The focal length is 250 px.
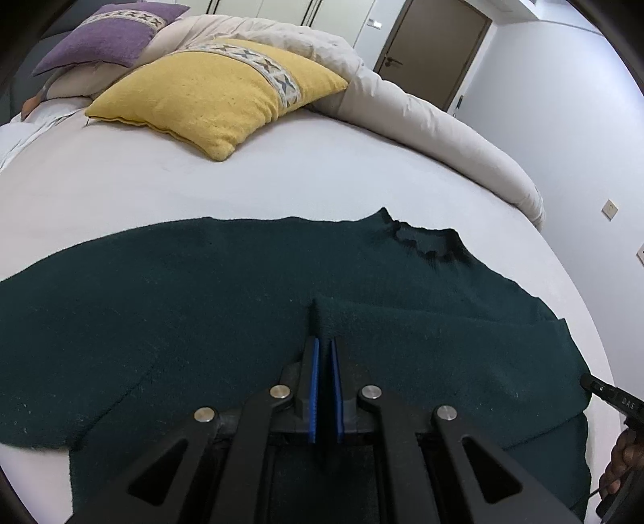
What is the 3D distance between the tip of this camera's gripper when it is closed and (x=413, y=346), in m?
0.061

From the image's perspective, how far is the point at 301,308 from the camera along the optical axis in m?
0.148

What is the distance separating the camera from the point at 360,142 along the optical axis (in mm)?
439

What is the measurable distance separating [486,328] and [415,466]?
0.584 ft

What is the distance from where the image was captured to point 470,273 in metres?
0.232

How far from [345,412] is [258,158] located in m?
0.293

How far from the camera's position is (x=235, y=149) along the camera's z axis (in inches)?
10.82

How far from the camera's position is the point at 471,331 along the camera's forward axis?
0.170 meters

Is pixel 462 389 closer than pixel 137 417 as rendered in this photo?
No

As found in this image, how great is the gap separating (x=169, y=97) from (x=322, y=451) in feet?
1.383

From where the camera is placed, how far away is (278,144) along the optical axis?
0.319 meters

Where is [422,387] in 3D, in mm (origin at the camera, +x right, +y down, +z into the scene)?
(61, 67, 130)

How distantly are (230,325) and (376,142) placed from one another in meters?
0.503

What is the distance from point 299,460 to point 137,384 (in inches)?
3.41

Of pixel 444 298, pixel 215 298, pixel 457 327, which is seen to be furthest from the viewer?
pixel 444 298

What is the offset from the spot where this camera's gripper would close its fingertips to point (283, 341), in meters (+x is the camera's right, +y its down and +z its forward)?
(-0.021, 0.001, 0.000)

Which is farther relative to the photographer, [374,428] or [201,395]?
[201,395]

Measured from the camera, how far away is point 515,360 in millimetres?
163

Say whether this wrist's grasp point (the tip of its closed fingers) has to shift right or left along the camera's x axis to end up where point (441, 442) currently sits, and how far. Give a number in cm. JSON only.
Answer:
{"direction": "right", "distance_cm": 3.6}

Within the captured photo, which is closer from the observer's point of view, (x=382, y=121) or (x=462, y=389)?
(x=462, y=389)

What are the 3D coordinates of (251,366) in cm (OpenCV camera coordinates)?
(-3.6, 4.5, 11.6)

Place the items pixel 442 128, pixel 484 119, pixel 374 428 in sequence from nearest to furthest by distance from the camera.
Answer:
pixel 374 428 → pixel 442 128 → pixel 484 119

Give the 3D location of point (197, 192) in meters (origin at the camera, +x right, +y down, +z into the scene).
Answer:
(-0.117, -0.079, 0.201)

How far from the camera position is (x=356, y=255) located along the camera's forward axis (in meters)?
0.192

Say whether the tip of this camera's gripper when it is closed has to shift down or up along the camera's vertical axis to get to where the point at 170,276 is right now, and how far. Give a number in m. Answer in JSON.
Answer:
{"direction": "up", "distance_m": 0.035}

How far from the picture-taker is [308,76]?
35.1 centimetres

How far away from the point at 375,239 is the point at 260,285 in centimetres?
11.4
